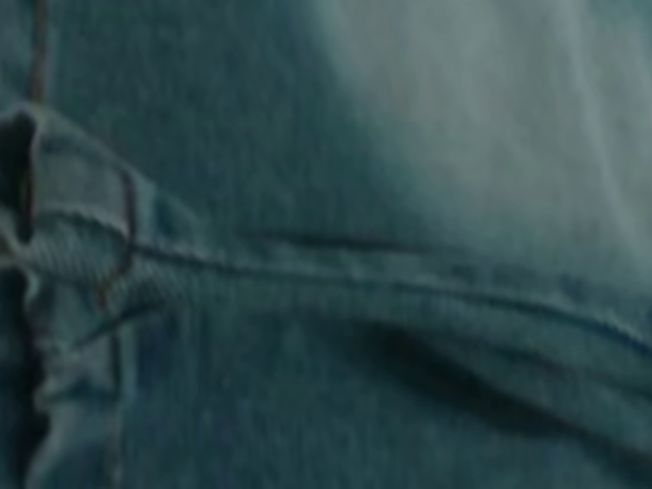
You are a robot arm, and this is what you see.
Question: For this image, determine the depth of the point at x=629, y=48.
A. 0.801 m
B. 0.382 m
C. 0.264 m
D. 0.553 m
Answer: B

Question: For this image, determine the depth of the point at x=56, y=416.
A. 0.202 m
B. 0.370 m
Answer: A

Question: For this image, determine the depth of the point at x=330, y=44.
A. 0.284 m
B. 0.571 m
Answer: A

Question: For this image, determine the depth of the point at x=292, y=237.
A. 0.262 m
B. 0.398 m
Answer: A

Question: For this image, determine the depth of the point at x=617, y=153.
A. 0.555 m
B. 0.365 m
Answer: B

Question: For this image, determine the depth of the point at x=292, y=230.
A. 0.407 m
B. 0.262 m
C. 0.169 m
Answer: B

